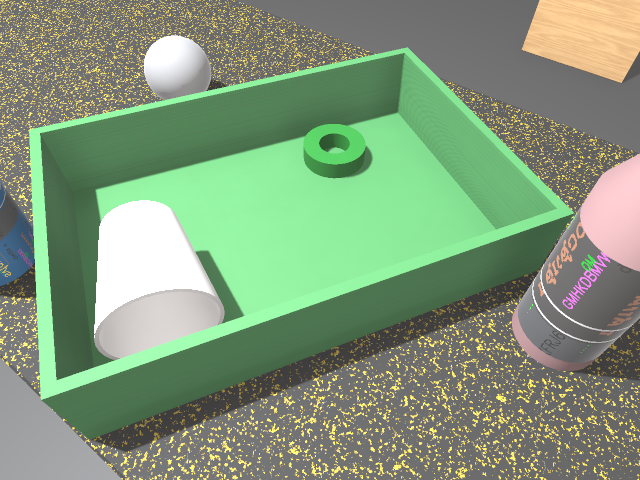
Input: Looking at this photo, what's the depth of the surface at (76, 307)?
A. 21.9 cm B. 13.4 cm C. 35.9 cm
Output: C. 35.9 cm
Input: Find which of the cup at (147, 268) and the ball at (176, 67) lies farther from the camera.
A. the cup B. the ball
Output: B. the ball
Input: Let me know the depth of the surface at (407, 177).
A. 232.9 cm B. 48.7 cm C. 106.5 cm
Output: B. 48.7 cm
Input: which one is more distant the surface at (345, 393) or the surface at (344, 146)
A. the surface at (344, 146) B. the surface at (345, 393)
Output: A. the surface at (344, 146)
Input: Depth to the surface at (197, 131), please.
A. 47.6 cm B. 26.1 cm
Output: A. 47.6 cm
